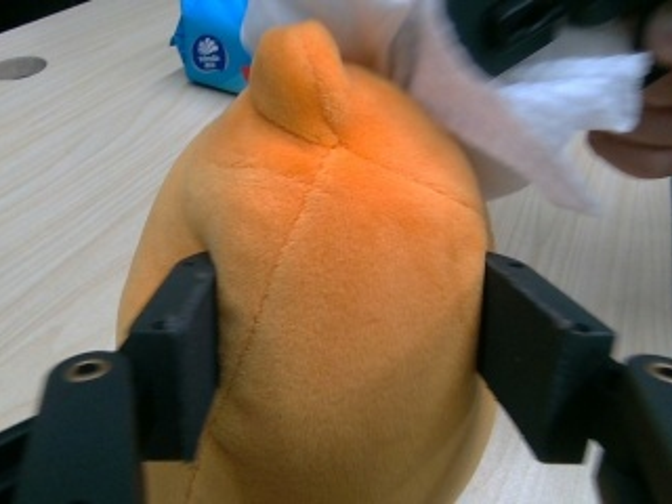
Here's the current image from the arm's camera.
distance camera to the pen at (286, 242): Can't see any pen
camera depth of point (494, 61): 10.3 cm
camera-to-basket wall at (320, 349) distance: Not in view
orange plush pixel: (324, 284)
